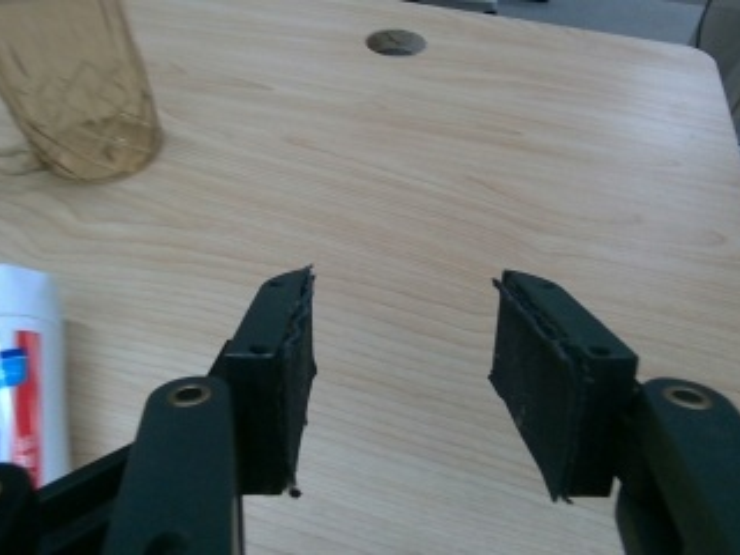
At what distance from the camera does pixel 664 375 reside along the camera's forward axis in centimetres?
21.6

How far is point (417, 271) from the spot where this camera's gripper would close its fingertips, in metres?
0.137

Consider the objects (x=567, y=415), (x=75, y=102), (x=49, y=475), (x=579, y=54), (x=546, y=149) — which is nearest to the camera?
(x=567, y=415)

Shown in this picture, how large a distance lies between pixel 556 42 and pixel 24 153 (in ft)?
1.320

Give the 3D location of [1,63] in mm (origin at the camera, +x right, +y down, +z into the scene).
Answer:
(-173, -101, 231)

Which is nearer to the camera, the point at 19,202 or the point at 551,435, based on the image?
the point at 551,435

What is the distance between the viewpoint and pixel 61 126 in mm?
257

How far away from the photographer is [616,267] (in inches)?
10.03

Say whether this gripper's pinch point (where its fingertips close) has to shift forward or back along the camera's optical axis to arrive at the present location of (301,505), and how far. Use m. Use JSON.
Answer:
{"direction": "forward", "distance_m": 0.063}

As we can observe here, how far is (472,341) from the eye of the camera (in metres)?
0.223

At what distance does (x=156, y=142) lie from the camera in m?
0.298

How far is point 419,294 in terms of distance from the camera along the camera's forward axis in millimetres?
239

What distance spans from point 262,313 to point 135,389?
0.146 metres

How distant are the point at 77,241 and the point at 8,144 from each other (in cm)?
11.1

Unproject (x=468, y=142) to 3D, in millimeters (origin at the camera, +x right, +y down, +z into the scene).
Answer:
(62, -86, 321)

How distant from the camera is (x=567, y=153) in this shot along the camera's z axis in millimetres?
317

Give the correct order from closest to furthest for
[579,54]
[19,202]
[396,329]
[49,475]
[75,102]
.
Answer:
[49,475] < [396,329] < [75,102] < [19,202] < [579,54]

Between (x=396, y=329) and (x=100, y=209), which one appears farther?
(x=100, y=209)

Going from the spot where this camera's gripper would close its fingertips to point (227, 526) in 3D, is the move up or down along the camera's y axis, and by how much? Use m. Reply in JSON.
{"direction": "down", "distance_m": 0.017}

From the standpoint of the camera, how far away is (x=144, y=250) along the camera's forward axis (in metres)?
0.252

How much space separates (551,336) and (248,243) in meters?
0.202

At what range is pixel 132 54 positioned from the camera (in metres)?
0.260

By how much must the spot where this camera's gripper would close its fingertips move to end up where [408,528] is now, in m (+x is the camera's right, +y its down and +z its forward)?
(0.006, 0.080, 0.060)

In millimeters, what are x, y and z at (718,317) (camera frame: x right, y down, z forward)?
(163, 19, 236)

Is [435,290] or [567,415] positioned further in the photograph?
[435,290]

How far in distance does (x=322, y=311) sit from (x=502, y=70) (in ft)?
0.859
